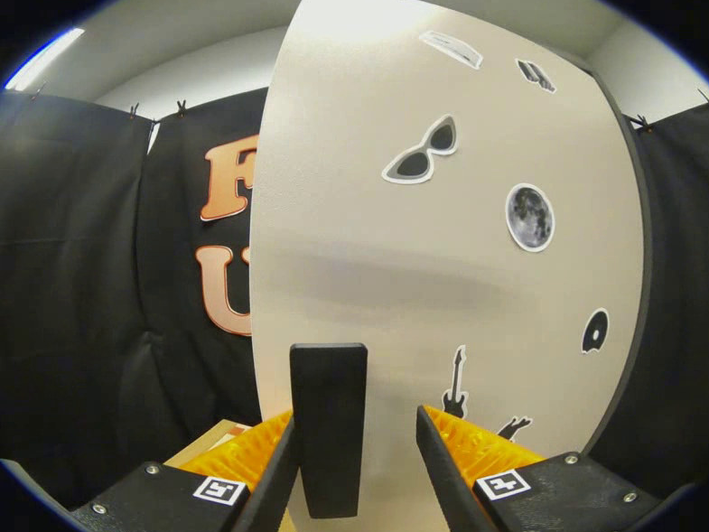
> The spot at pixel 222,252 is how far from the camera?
0.790 metres
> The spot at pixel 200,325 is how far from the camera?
0.799 metres
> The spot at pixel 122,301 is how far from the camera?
0.749 metres
